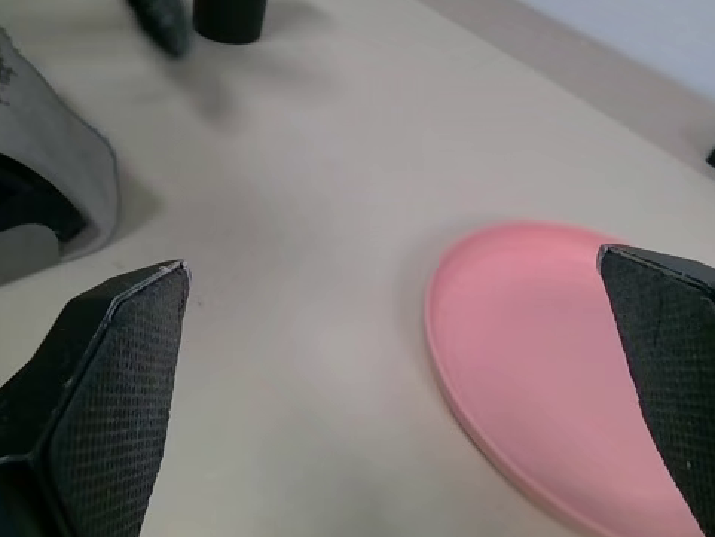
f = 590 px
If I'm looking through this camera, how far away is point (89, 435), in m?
0.064 meters
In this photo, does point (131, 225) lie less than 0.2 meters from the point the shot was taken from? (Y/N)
N
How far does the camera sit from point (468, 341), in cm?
30.5 centimeters
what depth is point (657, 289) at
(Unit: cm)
8.6 centimeters
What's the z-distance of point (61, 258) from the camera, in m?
0.295 meters
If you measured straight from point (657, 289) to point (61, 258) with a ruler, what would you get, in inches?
11.3 inches
